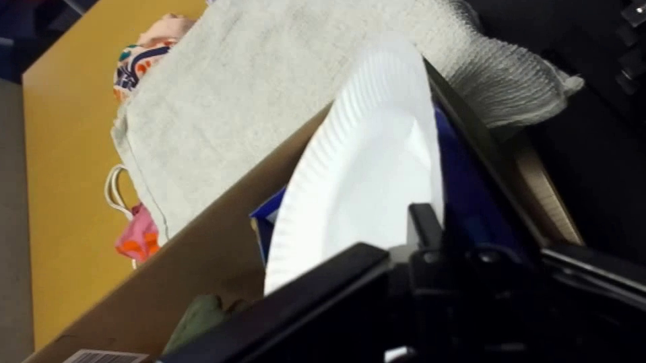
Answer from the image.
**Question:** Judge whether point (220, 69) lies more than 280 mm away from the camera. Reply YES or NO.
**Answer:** YES

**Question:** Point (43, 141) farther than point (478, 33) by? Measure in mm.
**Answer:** 662

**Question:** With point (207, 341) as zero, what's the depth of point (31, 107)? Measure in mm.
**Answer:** 1021

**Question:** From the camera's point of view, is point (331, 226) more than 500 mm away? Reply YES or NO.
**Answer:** NO

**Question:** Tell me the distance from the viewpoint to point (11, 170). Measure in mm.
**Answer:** 1036

